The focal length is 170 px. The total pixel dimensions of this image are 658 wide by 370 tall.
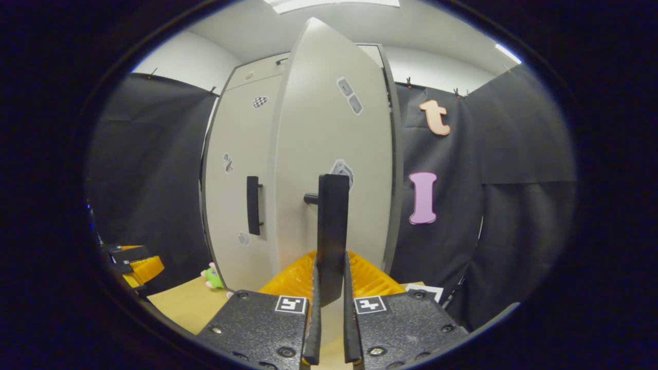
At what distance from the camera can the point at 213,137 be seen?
37.7cm

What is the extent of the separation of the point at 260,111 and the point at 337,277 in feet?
1.42

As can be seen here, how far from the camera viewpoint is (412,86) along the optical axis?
79.1 cm

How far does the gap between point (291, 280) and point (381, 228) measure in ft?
0.79

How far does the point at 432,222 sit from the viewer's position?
2.601ft

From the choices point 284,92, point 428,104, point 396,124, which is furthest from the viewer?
point 428,104

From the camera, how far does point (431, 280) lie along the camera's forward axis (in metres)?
0.81

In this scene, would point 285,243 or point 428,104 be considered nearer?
point 285,243

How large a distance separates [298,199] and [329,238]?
0.06 m

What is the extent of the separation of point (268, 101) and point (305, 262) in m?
0.42

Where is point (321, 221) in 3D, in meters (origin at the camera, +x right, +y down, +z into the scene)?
(-0.006, 0.026, 0.114)

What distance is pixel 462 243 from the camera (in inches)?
29.28

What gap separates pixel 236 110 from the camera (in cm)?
36.7

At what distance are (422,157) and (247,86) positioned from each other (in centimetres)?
89.8

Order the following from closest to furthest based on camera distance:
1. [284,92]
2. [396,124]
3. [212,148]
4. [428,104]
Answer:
[284,92] < [396,124] < [212,148] < [428,104]

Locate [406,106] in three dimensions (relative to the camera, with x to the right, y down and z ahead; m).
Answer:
(0.465, -0.571, 0.813)

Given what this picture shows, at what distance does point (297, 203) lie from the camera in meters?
0.15

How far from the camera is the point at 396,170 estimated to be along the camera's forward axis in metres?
0.30

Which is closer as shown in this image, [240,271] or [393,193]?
[393,193]

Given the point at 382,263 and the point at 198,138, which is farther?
the point at 198,138

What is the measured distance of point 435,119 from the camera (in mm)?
764

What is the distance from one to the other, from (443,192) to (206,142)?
1107 millimetres

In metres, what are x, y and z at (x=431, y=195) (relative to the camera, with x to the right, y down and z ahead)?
(0.550, 0.038, 0.780)
